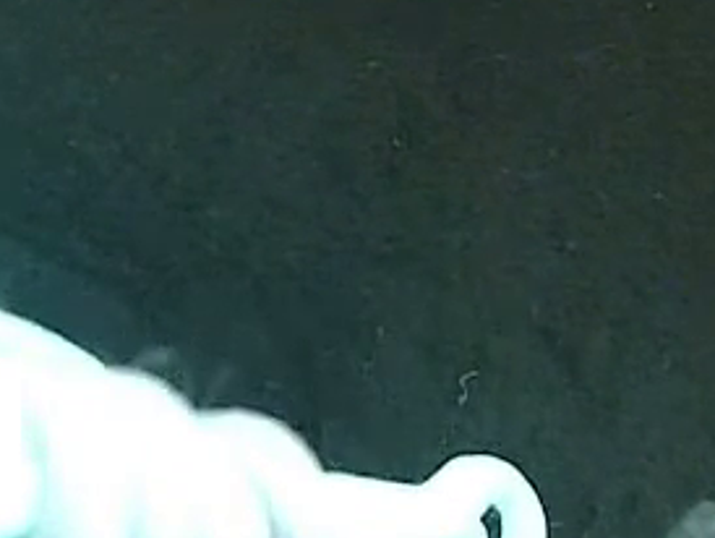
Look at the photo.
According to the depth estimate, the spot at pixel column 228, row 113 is 304 mm from the camera.
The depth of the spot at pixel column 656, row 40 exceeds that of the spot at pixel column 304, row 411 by 51 mm.
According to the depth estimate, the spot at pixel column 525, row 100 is 313 mm from the camera.
